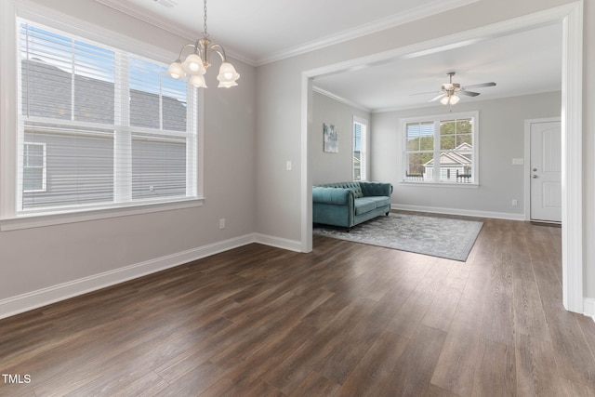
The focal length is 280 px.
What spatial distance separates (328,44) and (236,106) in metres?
1.45

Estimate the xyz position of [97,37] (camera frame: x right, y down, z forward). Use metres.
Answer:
(-1.83, -1.47, 2.61)

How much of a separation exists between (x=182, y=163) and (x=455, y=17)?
10.6 feet

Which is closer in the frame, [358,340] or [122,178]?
[358,340]

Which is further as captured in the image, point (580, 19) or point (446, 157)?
point (446, 157)

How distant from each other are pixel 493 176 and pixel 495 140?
0.80 metres

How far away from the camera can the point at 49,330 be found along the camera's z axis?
1977 millimetres

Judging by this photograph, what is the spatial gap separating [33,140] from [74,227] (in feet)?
2.55

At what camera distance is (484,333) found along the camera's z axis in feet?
6.40

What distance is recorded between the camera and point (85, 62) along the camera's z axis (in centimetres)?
257

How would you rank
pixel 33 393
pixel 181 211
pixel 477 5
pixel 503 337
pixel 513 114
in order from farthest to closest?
pixel 513 114 → pixel 181 211 → pixel 477 5 → pixel 503 337 → pixel 33 393

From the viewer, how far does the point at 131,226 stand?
2.93 metres

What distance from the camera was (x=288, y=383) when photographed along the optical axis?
58.5 inches

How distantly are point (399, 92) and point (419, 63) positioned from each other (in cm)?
175

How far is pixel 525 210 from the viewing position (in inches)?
241

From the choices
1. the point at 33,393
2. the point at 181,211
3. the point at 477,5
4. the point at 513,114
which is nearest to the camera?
the point at 33,393

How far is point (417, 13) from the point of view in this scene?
9.27 feet

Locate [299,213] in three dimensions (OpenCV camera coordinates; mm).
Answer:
(32, 202, 3867)

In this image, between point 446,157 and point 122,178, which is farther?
point 446,157

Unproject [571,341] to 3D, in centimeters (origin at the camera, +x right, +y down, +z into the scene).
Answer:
(177, 93, 185)

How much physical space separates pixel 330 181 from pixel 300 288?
4007 millimetres

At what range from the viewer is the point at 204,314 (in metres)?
2.20

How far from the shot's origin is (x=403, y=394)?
141 cm
